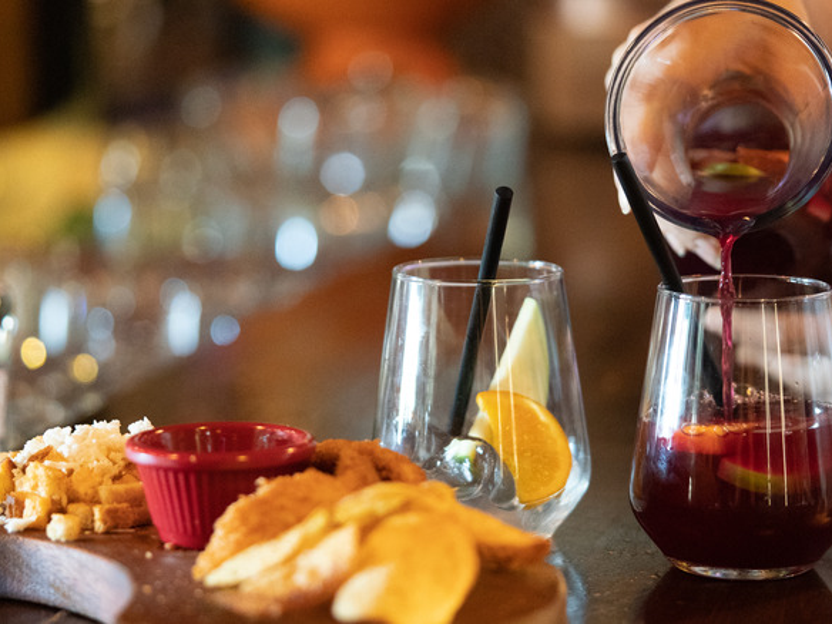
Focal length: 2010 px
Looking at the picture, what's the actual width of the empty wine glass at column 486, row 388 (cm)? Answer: roughly 8.5 centimetres
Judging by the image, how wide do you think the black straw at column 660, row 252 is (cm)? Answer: Somewhere near 0.6 centimetres.
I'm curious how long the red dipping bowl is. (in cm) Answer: It comes to about 6.6 centimetres.
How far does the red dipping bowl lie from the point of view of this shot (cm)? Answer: 74.3 centimetres or so.
